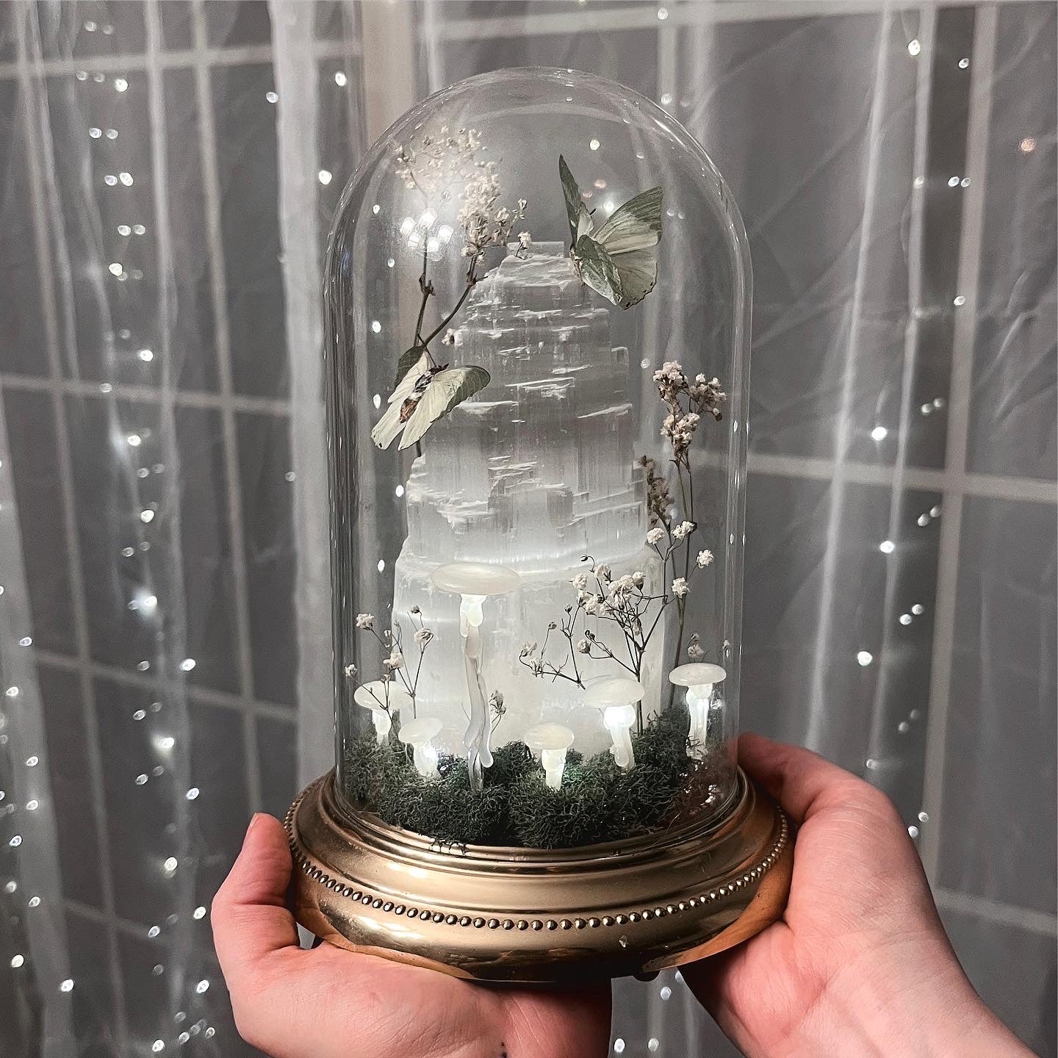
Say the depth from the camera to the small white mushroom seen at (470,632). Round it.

~51 centimetres

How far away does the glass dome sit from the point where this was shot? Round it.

~51 centimetres

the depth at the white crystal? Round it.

~51 centimetres

